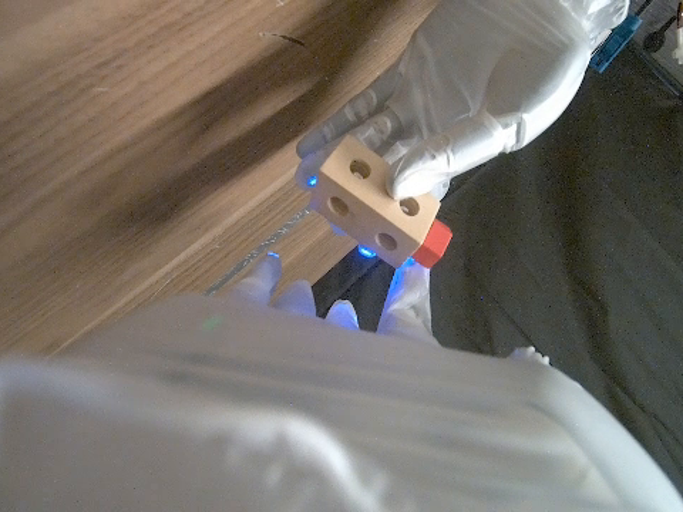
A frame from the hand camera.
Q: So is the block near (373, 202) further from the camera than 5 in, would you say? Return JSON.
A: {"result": true}
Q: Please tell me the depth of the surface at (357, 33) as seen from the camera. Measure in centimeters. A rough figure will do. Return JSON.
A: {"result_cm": 25}
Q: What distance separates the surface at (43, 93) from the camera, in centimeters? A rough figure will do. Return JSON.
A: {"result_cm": 15}
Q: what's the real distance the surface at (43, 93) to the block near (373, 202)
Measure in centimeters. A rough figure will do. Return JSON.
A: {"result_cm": 15}
